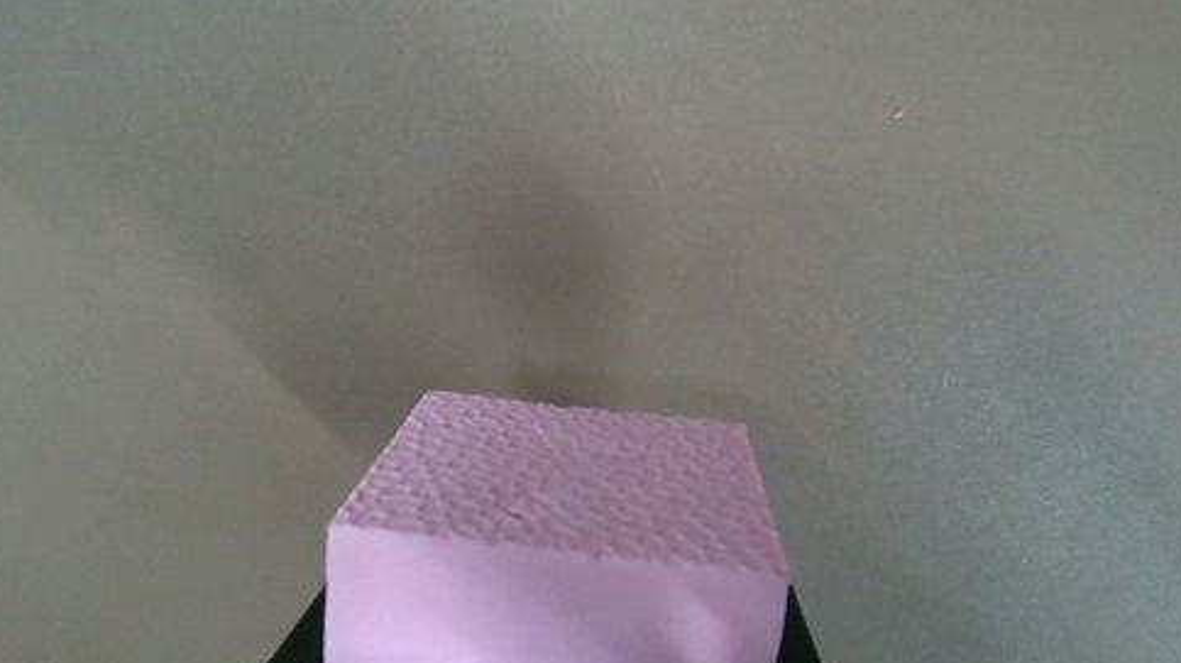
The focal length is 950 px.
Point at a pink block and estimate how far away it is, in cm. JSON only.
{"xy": [556, 581], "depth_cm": 12.3}
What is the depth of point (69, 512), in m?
0.252
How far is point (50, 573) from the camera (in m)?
0.257
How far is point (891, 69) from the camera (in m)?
0.216
